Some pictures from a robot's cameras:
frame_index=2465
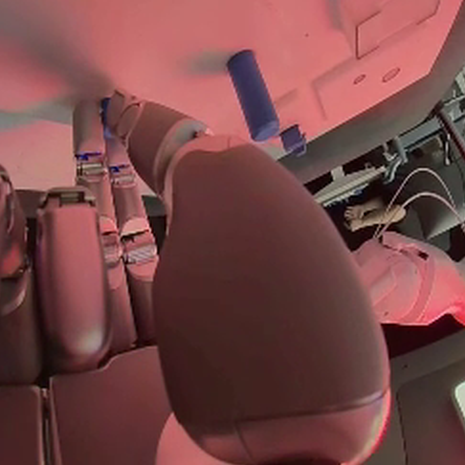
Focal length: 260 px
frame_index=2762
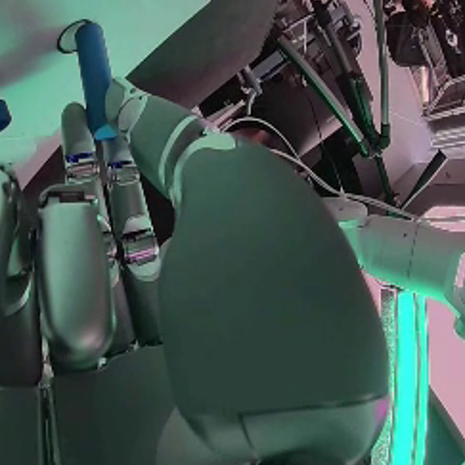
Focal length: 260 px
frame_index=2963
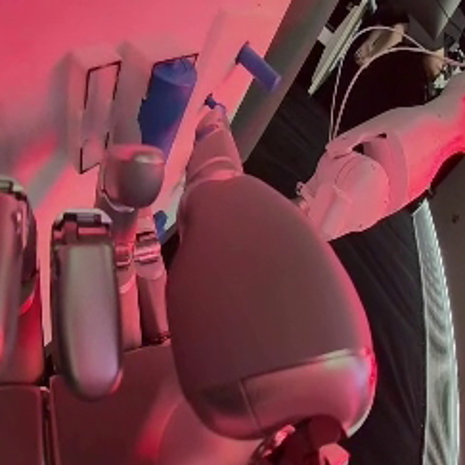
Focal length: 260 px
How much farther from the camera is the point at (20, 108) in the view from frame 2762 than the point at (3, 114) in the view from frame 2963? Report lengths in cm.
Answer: 4.2cm
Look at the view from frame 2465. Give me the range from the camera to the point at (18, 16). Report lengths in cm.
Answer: 5.5cm
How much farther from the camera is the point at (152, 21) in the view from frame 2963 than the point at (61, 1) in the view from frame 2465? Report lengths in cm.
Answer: 5.2cm
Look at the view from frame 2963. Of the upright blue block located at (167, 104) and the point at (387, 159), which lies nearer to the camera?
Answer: the upright blue block located at (167, 104)
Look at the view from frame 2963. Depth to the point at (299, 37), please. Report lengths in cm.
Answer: 42.3cm
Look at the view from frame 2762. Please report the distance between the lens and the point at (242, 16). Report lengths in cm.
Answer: 27.9cm
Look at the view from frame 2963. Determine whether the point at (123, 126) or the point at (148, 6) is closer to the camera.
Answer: the point at (148, 6)
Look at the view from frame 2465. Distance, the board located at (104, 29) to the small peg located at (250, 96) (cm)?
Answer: 7.2cm
